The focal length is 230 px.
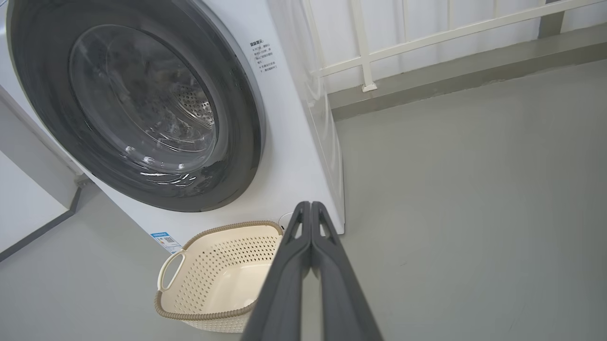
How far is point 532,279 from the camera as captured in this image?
1.240 feet

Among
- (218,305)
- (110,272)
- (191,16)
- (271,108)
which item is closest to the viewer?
(191,16)

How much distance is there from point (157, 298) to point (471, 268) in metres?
0.634

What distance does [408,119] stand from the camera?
0.984 m

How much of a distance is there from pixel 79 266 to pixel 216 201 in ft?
2.838

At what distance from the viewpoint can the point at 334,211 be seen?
0.537 m

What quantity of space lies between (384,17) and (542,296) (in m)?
1.113

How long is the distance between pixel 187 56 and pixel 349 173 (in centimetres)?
59.6

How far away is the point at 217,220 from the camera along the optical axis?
23.71 inches

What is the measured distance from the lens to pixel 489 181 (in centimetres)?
58.1

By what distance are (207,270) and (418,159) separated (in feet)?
2.320

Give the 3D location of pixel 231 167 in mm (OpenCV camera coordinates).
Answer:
(-138, -4, 442)

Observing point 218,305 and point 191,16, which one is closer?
point 191,16

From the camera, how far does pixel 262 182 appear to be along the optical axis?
1.678ft

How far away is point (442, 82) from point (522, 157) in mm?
554

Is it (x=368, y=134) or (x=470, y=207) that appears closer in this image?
(x=470, y=207)

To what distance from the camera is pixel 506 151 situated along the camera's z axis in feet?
2.124

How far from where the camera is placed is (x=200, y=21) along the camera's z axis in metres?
0.307

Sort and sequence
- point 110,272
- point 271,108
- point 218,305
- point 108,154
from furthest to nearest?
point 110,272, point 218,305, point 108,154, point 271,108

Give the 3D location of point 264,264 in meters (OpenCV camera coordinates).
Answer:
(-0.102, 0.245, 0.600)

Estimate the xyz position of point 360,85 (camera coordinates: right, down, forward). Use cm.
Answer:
(29.5, -43.8, 120.3)

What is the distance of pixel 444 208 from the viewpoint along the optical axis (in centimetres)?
56.1

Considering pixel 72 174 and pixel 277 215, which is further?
pixel 72 174
